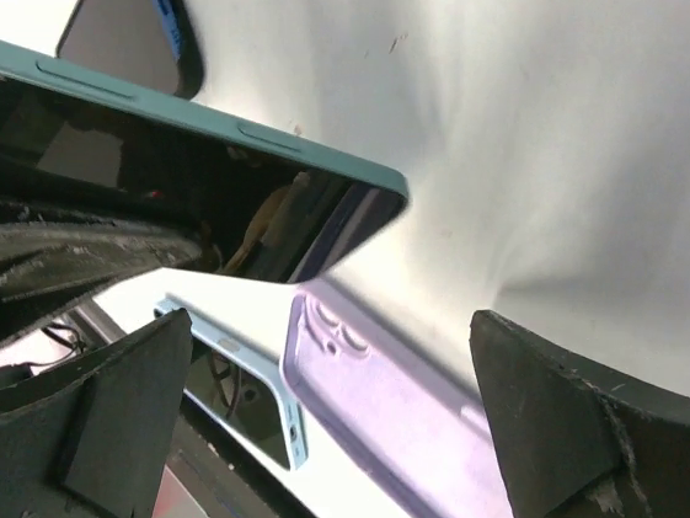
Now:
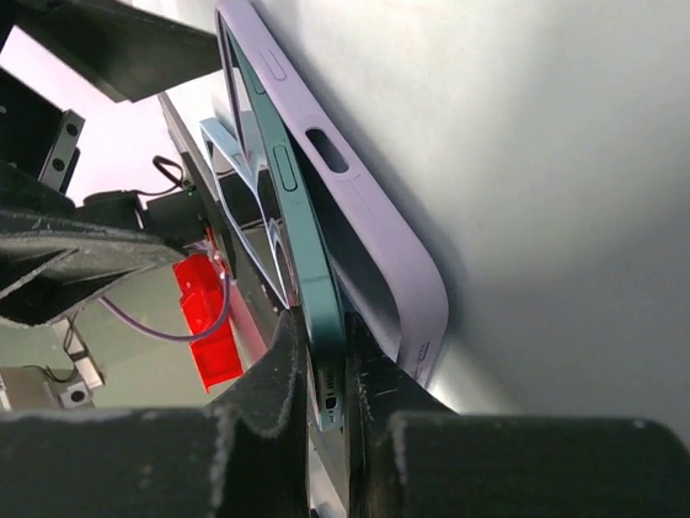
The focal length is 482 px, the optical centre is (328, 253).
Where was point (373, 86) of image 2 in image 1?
[447, 335]
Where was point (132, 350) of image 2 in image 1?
out of view
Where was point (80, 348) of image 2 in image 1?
out of view
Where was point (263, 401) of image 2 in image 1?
on the gripper
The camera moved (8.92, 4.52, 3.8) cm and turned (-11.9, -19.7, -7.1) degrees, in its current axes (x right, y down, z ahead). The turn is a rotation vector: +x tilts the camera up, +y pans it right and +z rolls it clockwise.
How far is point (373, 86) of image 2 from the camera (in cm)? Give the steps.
In image 1: (447, 335)
Lens distortion: small
Without the rotation = (447, 335) rotated by (11.9, 19.7, 7.1) degrees = (636, 266)
Disparity in x = 636 - 373 = 263 px
Pixels from centre = 636 - 328 = 308 px
Depth = (focal length × move right - pixels from centre × move ahead) / disparity = (482 × 8.92 - 308 × 3.8) / 263 = (4299.44 - 1170.4) / 263 = 3129.04 / 263 = 11.9 cm
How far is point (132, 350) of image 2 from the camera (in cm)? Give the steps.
In image 1: out of view, so can't triangulate
Depth ≈ 205.5 cm
